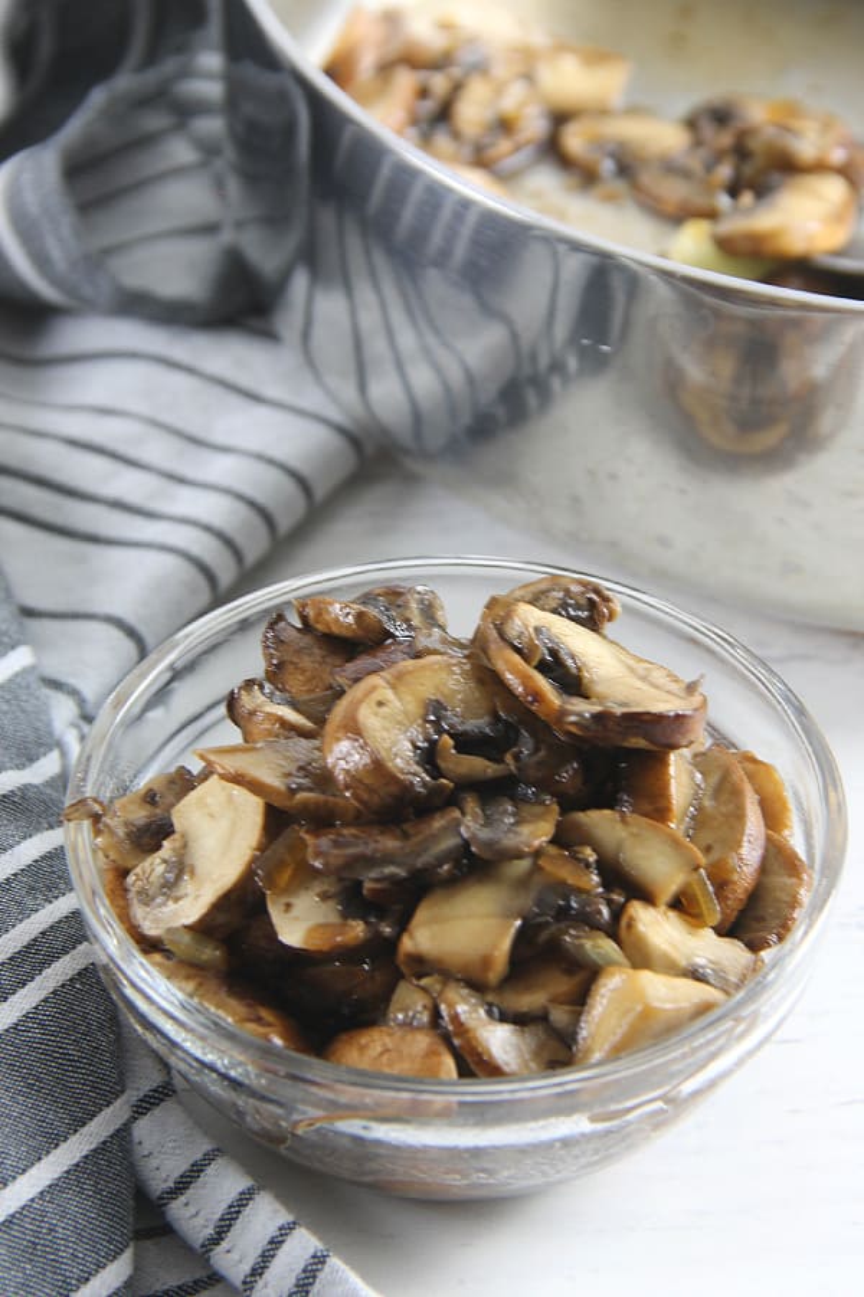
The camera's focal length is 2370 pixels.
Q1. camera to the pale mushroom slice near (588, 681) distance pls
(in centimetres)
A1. About 35.7 cm.

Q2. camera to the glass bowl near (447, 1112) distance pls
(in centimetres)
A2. About 32.4 cm.

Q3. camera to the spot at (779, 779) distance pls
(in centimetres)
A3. About 38.4 cm.

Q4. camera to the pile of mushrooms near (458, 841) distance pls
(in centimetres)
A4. About 33.9 cm.

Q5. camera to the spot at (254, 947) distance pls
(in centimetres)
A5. About 34.8 cm.

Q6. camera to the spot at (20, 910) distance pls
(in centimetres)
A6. About 39.1 cm.

